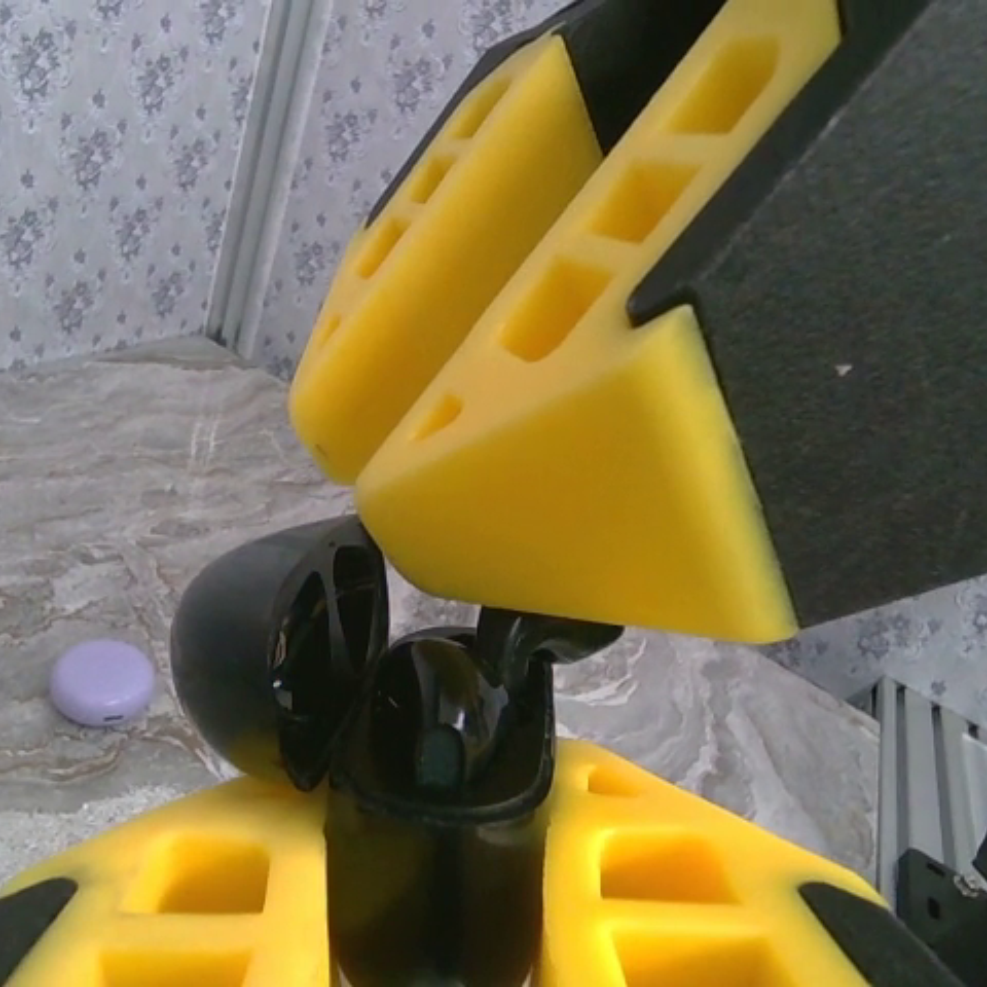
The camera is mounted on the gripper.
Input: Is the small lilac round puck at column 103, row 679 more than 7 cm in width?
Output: No
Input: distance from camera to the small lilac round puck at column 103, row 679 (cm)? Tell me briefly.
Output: 39.7 cm or so.
